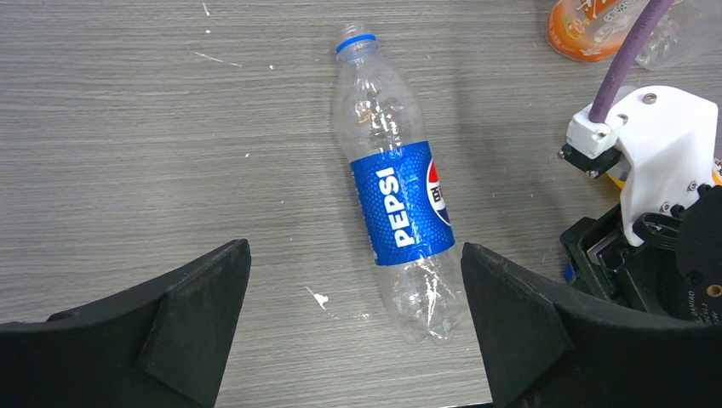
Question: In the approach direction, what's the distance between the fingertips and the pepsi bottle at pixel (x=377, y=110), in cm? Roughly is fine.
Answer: The pepsi bottle at pixel (x=377, y=110) is 13 cm ahead.

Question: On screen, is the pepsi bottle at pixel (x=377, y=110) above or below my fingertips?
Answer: In the camera image, the pepsi bottle at pixel (x=377, y=110) is above the fingertips.

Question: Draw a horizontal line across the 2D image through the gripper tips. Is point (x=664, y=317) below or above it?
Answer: Point (x=664, y=317) appears below the gripper tips in the 2D image.

